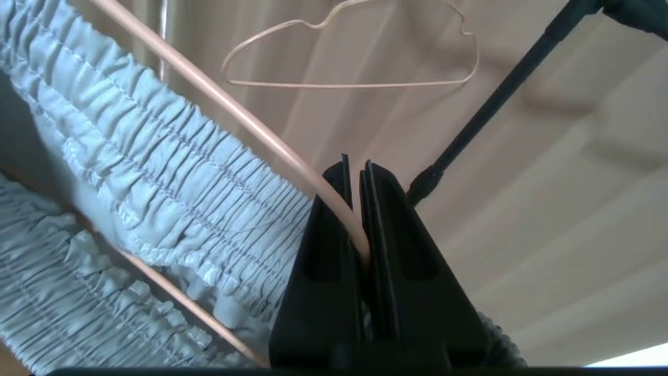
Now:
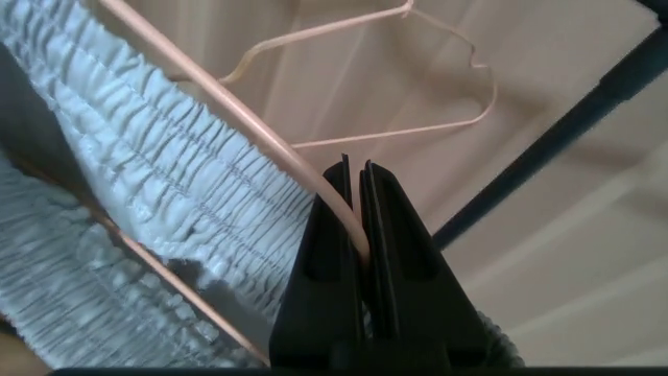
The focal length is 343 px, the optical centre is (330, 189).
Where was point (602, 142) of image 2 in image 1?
[565, 95]
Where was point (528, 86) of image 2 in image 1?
[505, 48]
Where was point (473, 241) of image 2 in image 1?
[467, 192]
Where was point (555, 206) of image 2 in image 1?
[533, 155]
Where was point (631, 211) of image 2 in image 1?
[593, 158]
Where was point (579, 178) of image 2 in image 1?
[550, 128]
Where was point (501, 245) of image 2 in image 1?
[491, 196]
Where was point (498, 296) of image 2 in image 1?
[489, 246]
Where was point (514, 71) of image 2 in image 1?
[493, 36]
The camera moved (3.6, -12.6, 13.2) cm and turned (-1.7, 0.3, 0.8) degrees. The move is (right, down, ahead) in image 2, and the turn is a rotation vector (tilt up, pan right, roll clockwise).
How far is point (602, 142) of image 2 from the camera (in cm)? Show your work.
Same point in image 1: (565, 95)
Lens distortion: small
With the camera's turn undone = (565, 95) rotated by (1.7, -0.3, -0.8) degrees = (563, 81)
Parallax in y = 81 - 142 = -61 px
Pixels from centre = 81 - 189 = -108 px
Depth = (focal length × move down - pixels from centre × move ahead) / parallax = (343 × (-12.6) - (-108) × 13.2) / (-61) = (-4321.8 - (-1425.6)) / (-61) = -2896.2 / (-61) = 47.5 cm
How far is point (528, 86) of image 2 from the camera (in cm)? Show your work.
Same point in image 1: (505, 48)
Lens distortion: small
With the camera's turn undone = (505, 48) rotated by (1.7, -0.3, -0.8) degrees = (503, 34)
Parallax in y = 34 - 86 = -52 px
Pixels from centre = 34 - 189 = -155 px
Depth = (focal length × move down - pixels from centre × move ahead) / parallax = (343 × (-12.6) - (-155) × 13.2) / (-52) = (-4321.8 - (-2046)) / (-52) = -2275.8 / (-52) = 43.8 cm
